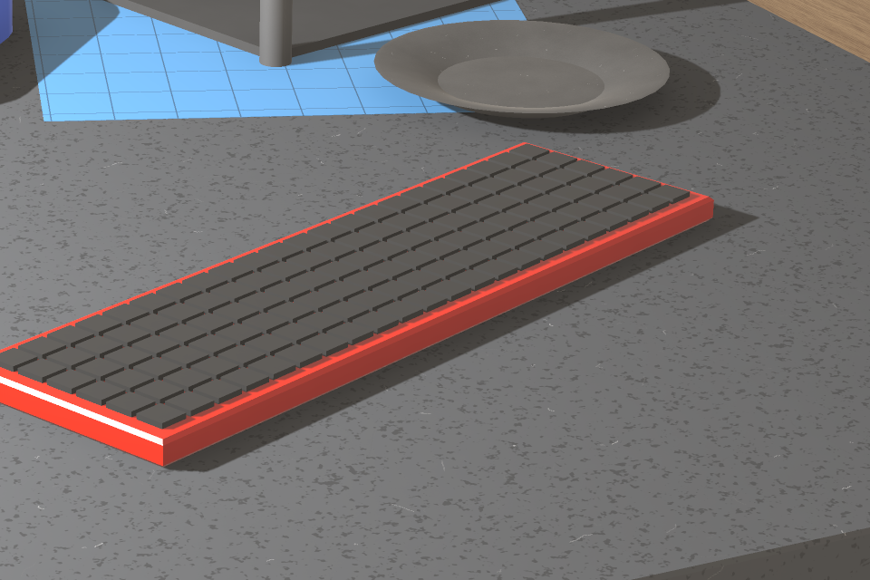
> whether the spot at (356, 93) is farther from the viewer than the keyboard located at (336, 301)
yes
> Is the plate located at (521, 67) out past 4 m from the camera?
no
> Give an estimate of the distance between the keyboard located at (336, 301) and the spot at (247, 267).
0.06 m
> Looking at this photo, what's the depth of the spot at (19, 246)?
1.80 m
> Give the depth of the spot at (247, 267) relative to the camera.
1.74 m
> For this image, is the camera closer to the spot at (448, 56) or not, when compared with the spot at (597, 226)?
no
